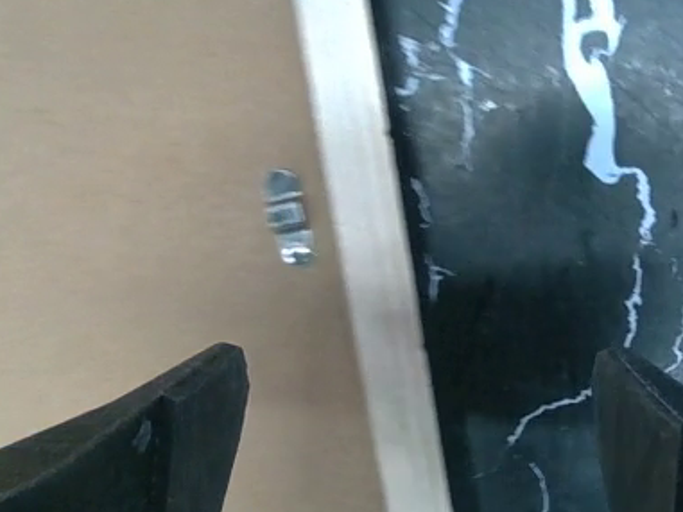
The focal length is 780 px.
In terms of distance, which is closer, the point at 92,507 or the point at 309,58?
the point at 92,507

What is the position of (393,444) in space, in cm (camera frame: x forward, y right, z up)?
(18.2, 1.3, -4.4)

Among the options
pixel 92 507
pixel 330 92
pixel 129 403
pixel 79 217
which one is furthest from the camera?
pixel 79 217

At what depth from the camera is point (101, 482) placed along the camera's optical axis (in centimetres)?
9.2

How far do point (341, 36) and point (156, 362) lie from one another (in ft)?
0.305

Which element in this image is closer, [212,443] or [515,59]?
[212,443]

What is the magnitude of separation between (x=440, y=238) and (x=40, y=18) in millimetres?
108

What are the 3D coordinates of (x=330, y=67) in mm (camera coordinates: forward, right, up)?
(172, -2, 41)

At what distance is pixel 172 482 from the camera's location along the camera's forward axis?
113mm

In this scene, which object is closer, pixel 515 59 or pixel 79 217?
pixel 515 59

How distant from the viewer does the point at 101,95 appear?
0.637 feet

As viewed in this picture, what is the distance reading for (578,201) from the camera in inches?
6.96

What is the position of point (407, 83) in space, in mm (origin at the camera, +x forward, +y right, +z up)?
(183, 16, 41)

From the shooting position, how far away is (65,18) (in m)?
0.193

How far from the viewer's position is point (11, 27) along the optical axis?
0.197 m

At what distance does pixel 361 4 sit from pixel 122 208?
0.250 ft

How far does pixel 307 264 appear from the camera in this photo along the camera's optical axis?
0.618ft

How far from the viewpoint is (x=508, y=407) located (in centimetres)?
18.8

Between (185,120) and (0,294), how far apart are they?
0.220 ft

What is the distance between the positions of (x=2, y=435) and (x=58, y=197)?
68mm

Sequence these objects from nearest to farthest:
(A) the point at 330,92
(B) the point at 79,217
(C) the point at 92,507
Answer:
1. (C) the point at 92,507
2. (A) the point at 330,92
3. (B) the point at 79,217

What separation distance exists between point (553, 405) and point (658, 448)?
0.090 meters

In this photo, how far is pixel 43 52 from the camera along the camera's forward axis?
196 mm
